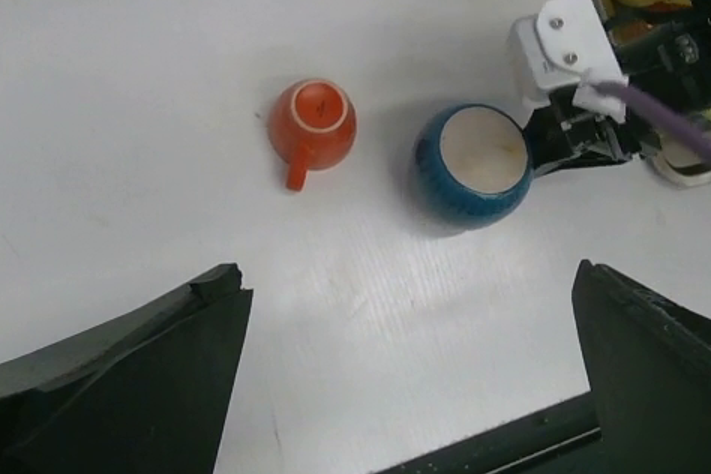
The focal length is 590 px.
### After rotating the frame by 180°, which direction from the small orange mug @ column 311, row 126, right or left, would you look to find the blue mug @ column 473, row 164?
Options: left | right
left

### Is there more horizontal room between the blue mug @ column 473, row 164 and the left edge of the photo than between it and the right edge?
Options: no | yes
yes

